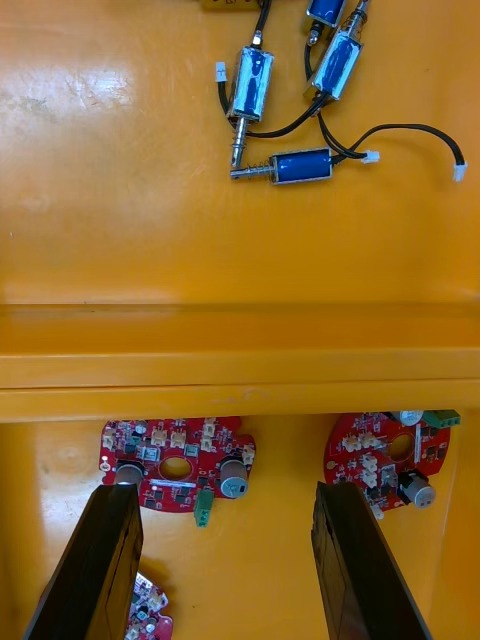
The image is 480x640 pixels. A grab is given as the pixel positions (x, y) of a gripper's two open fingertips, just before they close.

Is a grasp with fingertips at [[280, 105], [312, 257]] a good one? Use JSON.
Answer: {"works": false, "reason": "blocked"}

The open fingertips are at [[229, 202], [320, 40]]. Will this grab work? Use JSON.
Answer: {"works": false, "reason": "slips"}

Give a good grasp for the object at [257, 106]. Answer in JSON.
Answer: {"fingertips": [[221, 42], [320, 197]]}

